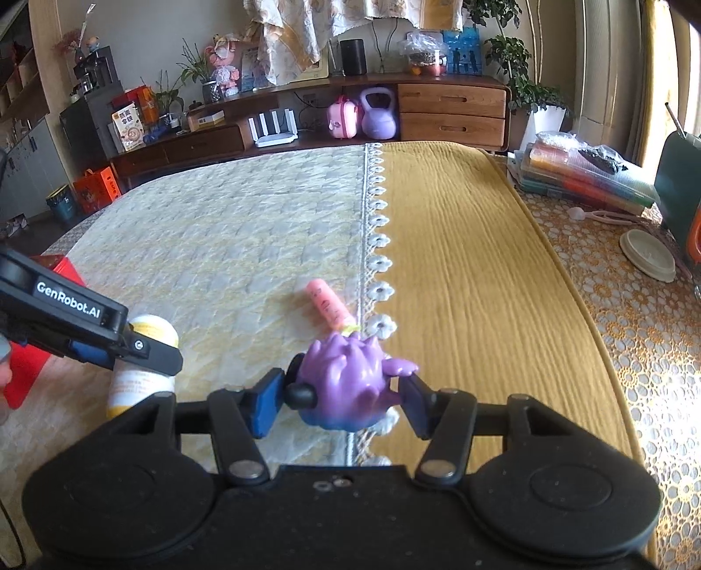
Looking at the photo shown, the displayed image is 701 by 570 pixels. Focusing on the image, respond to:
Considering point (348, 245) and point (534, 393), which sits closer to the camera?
point (534, 393)

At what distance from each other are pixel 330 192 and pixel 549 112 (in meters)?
1.422

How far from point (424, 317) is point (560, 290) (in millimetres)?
127

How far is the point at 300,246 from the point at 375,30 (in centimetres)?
171.5

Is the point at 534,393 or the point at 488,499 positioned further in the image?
the point at 534,393

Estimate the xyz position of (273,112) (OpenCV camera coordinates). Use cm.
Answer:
(-39.6, -104.5, 159.2)

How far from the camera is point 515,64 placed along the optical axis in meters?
1.097

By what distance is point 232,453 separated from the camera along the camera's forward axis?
0.061 m

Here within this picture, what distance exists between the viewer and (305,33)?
1253 mm

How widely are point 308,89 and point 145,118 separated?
1.325 meters

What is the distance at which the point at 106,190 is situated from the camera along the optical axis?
5.818ft

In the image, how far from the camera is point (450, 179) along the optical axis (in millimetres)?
390

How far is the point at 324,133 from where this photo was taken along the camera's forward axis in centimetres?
162.9

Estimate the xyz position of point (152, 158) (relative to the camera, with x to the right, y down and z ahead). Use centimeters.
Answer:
(-125.5, -91.8, 173.0)

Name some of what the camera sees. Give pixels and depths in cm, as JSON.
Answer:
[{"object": "purple spiky plastic toy", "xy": [351, 386], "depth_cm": 12.3}, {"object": "box", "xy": [130, 127], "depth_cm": 169.0}, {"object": "pink tube", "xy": [329, 305], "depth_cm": 23.0}]

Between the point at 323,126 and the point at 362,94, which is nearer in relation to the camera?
the point at 362,94

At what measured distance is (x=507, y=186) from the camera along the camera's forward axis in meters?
0.362

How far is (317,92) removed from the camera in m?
1.637
